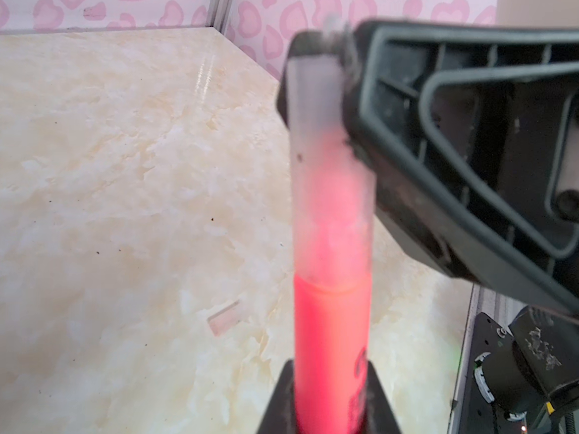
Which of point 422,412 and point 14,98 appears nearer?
point 422,412

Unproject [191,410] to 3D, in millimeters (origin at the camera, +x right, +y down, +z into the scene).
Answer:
(-74, 141, 285)

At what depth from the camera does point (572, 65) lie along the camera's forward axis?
6.2 cm

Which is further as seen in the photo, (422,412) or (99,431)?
(422,412)

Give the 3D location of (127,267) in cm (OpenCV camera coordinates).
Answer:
(-14.9, 4.2, 33.7)

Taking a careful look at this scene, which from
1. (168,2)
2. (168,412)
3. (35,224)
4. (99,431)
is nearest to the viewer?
(99,431)

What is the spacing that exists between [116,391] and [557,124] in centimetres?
31.4

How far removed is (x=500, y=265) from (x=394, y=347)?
357mm

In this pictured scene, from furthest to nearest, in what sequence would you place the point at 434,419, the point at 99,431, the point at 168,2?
the point at 168,2
the point at 434,419
the point at 99,431

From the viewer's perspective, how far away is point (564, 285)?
0.245 feet

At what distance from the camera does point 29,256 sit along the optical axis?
31.3cm

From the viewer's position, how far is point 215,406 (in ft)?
0.960

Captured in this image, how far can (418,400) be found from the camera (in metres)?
0.360

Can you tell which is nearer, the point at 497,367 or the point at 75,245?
the point at 75,245

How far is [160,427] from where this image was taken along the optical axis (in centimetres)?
27.2

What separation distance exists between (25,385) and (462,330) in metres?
0.461

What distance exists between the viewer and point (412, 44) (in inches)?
1.96

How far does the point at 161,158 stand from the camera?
43.6 cm

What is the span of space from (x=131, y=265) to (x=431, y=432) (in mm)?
337

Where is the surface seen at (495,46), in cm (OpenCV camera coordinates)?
(3.9, -3.0, 5.6)

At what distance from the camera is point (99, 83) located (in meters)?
0.477

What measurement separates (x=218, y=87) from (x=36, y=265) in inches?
15.05

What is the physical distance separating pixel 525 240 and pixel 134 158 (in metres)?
0.429
